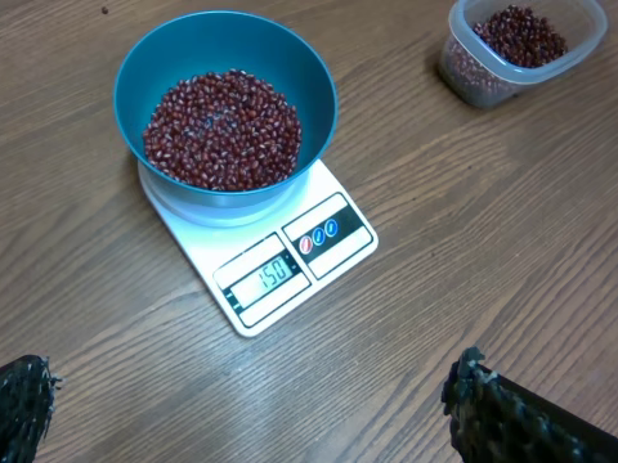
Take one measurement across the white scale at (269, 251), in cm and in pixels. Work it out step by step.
True size ≈ 14.8 cm
Edges: (188, 256), (323, 166)
Size in pixels = √((323 - 188)² + (256 - 166)²) = 162 px
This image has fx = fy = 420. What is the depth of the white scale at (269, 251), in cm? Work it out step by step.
Depth = focal length · true size / size in pixels = 420 · 14.8 / 162 = 38.4 cm
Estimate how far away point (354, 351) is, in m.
0.35
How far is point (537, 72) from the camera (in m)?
0.39
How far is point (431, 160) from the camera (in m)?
0.43
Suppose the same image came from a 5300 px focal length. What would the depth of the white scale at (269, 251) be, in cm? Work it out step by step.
Depth = focal length · true size / size in pixels = 5300 · 14.8 / 162 = 484.2 cm
